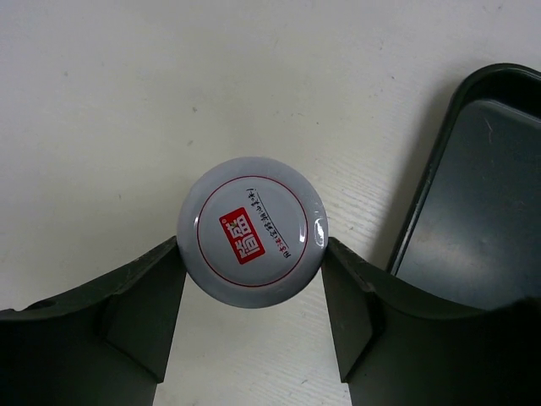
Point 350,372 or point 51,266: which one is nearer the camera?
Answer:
Point 350,372
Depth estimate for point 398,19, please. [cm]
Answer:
About 24.2cm
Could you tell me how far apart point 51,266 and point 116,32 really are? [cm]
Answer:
About 17.5cm
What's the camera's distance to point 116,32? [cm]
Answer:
About 24.0cm
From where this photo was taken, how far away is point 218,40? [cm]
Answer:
About 24.0cm
